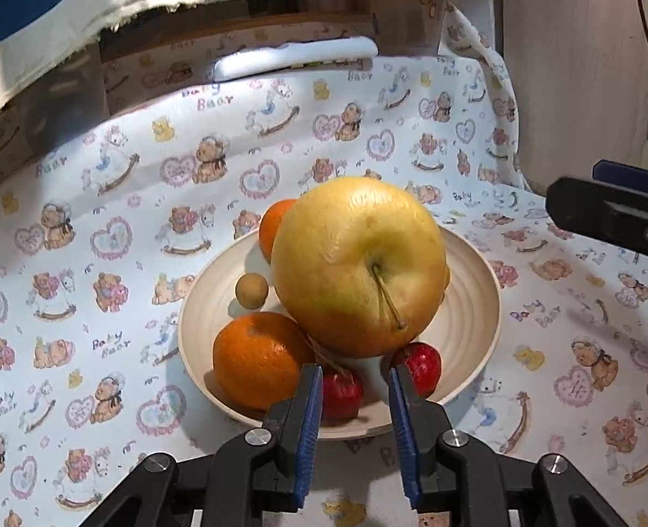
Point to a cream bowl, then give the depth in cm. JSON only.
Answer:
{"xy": [484, 303], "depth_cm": 18.2}

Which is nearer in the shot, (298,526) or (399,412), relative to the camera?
(399,412)

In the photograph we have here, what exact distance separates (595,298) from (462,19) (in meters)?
0.359

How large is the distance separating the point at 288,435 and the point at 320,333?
0.233 ft

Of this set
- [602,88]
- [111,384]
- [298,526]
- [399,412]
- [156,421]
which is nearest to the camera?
[399,412]

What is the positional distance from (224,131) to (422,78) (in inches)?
8.52

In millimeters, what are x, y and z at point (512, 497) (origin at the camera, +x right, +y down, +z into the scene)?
(42, 53, 53)

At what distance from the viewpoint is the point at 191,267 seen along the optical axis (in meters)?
0.268

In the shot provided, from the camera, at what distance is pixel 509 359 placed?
0.545 feet

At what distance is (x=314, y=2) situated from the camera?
1.341 ft

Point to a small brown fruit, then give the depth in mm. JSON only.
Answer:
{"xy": [249, 291], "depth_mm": 217}

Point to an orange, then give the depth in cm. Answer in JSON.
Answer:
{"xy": [260, 360], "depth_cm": 14.2}

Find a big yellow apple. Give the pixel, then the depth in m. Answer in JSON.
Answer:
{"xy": [358, 265], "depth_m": 0.139}

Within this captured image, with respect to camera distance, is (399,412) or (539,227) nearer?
(399,412)

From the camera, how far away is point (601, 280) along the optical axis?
0.214 meters

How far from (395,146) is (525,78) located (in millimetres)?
204

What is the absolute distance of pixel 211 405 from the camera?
0.171m

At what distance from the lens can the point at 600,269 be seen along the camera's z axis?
225mm

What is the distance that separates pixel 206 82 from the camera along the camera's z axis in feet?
0.760

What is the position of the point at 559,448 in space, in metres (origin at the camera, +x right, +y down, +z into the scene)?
(0.115, 0.090, 0.116)

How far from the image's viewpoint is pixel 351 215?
0.459ft
